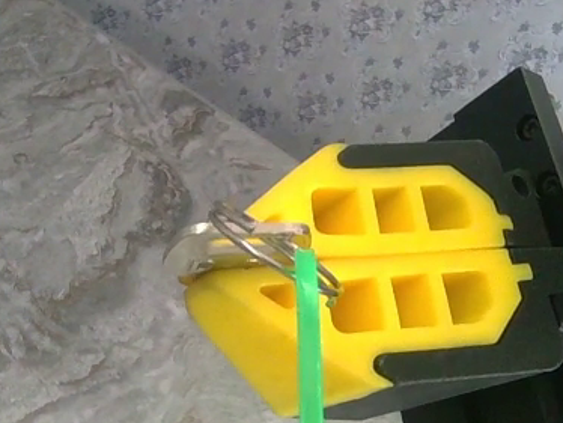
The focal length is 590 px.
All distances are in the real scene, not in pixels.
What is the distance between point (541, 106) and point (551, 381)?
0.068 m

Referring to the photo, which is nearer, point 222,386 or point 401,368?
point 401,368

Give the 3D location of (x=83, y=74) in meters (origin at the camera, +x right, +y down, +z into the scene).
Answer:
(-0.212, -0.146, 0.652)

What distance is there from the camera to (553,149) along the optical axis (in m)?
0.140

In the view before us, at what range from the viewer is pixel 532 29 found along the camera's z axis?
630 mm

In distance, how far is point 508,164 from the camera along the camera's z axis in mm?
149

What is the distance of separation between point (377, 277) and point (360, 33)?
24.68 inches

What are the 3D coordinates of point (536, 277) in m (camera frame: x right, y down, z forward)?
(0.053, 0.014, 0.121)

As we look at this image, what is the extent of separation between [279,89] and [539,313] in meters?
0.676

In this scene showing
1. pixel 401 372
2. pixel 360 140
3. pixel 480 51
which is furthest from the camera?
pixel 360 140

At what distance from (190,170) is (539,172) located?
51.2 centimetres

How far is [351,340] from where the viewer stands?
10.5 centimetres

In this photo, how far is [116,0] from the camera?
77.8 centimetres

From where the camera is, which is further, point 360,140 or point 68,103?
point 360,140

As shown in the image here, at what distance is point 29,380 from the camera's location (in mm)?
410

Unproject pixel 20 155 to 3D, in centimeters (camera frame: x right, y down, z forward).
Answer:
(-23.3, -4.9, 53.9)

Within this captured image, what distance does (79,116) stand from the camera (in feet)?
1.989

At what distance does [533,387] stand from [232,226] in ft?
0.272

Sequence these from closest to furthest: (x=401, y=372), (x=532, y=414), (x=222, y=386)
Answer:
1. (x=401, y=372)
2. (x=532, y=414)
3. (x=222, y=386)

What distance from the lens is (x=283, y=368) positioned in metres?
0.110

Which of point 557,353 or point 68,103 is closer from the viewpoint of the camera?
point 557,353

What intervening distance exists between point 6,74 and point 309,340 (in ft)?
2.035

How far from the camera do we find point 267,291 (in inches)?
4.30
